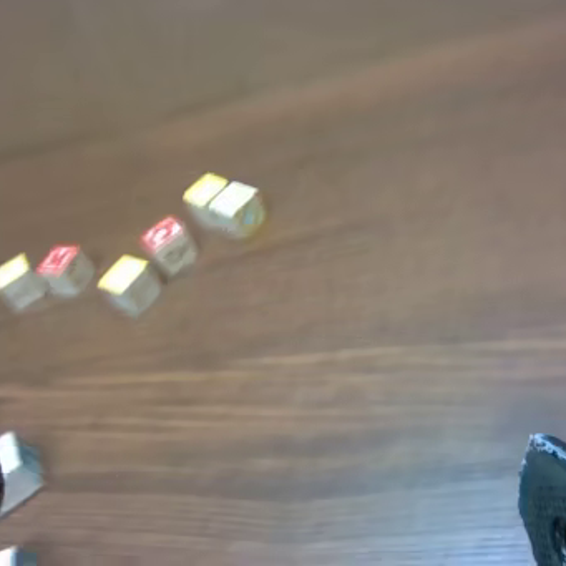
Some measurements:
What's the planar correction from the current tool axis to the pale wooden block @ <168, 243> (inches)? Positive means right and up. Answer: (-2.8, -3.5)
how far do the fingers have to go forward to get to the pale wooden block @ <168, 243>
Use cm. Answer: 31.8
